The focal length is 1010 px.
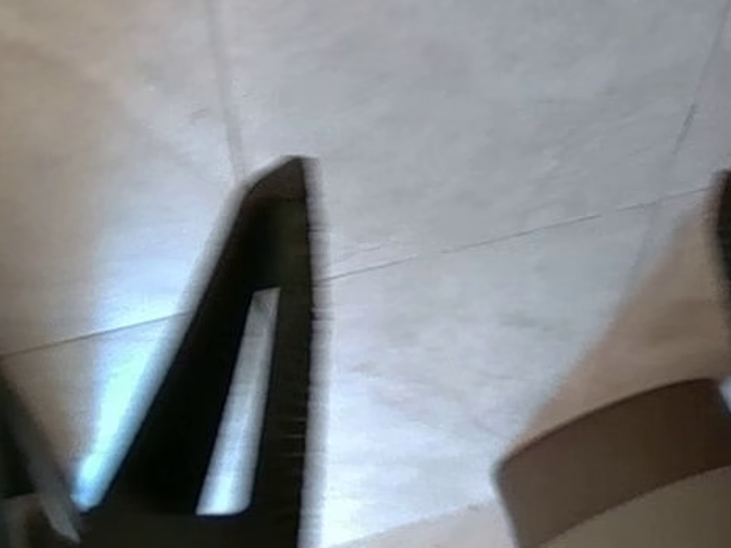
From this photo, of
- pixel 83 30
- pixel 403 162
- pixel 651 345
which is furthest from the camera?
pixel 651 345

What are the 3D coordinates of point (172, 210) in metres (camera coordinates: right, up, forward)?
(-0.117, 0.039, 0.619)

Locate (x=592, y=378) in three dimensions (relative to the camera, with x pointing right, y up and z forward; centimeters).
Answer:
(22.1, -10.2, 97.7)

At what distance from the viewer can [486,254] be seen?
0.761 m

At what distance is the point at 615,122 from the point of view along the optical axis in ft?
2.197

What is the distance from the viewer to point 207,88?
21.41 inches

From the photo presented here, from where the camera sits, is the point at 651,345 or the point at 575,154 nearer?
the point at 575,154

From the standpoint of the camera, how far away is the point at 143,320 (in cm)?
69.2

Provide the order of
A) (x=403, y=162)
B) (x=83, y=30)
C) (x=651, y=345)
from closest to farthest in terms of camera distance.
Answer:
(x=83, y=30)
(x=403, y=162)
(x=651, y=345)

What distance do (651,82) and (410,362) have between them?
1.115 ft

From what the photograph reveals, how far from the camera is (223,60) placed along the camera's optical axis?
0.532 m

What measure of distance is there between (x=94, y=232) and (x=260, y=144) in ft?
0.376

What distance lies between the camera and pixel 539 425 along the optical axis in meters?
1.027

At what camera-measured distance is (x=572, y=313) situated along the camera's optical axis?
87.7cm

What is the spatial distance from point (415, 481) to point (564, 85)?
55.3 centimetres

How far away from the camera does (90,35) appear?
49.3 cm

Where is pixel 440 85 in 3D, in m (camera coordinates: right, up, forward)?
(0.043, 0.112, 0.591)

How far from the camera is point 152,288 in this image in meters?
0.674

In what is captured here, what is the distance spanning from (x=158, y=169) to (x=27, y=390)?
219 mm

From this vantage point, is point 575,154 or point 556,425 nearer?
point 575,154

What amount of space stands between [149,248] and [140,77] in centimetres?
14.6

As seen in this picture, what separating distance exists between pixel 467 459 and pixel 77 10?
2.225 feet
